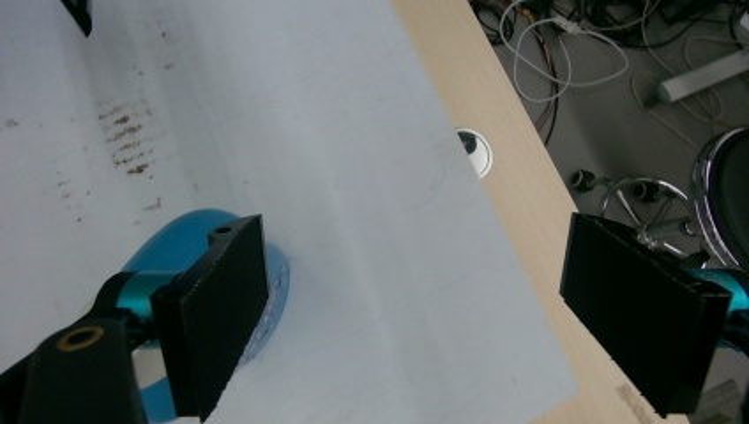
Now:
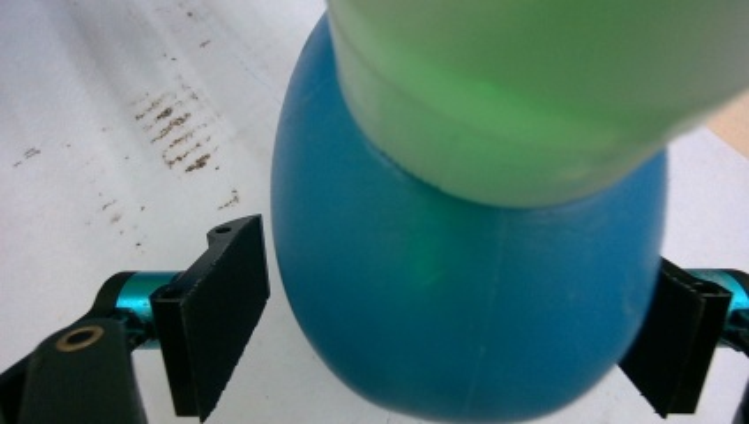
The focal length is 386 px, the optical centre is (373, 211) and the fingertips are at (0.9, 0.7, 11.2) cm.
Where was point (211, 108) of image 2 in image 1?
[159, 126]
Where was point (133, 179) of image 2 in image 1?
[86, 167]
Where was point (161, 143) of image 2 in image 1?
[114, 145]
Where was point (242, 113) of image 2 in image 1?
[182, 138]
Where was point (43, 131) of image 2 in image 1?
[23, 107]
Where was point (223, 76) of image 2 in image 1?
[176, 101]
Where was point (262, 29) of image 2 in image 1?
[219, 66]
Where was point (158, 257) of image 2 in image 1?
[92, 234]
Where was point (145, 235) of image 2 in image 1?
[86, 214]
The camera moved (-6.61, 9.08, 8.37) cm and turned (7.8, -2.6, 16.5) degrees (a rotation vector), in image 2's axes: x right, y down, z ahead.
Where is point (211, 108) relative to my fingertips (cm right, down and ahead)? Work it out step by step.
Match in image 1: (159, 126)
Lens distortion: small
Without the rotation = (159, 126) rotated by (-7.8, 2.6, -16.5) degrees = (176, 240)
Disparity in y = 240 - 108 = 132 px
Pixels from centre = 240 - 211 = 29 px
Depth = (focal length * move down - pixels from centre * move ahead) / disparity = (386 * 9.08 - 29 * 8.37) / 132 = (3504.88 - 242.73) / 132 = 3262.15 / 132 = 24.7 cm
Right of the camera = (x - centre x) * depth / focal length = (211 - 373) * 24.7 / 386 = -10.4 cm
Down from the camera = (y - centre y) * depth / focal length = (108 - 211) * 24.7 / 386 = -6.6 cm
Offset = (right, down, depth) - fingertips = (-10.4, -6.6, 24.7) - (0.9, 0.7, 11.2) = (-11.3, -7.3, 13.5) cm
Is that point where the fingertips would close? no
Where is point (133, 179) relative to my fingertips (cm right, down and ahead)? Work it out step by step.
Match in image 1: (86, 167)
Lens distortion: small
Without the rotation = (86, 167) rotated by (-7.8, 2.6, -16.5) degrees = (117, 298)
Disparity in y = 298 - 179 = 119 px
Pixels from centre = 298 - 211 = 87 px
Depth = (focal length * move down - pixels from centre * move ahead) / disparity = (386 * 9.08 - 87 * 8.37) / 119 = (3504.88 - 728.19) / 119 = 2776.69 / 119 = 23.3 cm
Right of the camera ≈ -14.7 cm
Down from the camera ≈ -2.0 cm
Offset = (right, down, depth) - fingertips = (-14.7, -2.0, 23.3) - (0.9, 0.7, 11.2) = (-15.6, -2.7, 12.1) cm
Is that point where the fingertips would close? no
